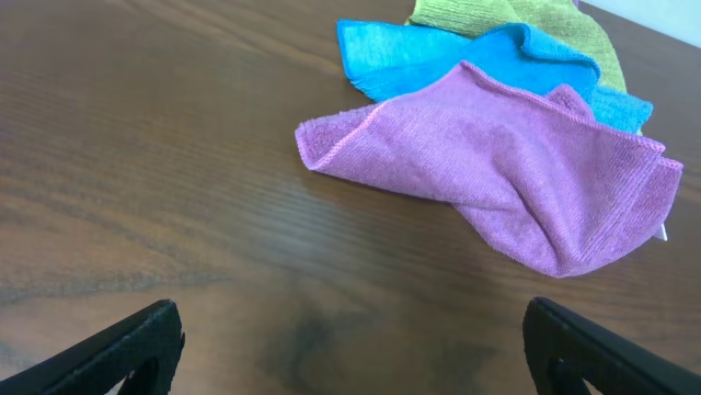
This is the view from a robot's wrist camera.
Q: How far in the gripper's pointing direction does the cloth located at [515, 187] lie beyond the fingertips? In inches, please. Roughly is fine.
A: 6 in
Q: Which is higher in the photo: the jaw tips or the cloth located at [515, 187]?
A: the cloth located at [515, 187]
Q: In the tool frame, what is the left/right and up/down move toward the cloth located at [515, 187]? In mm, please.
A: right: 111 mm and down: 21 mm
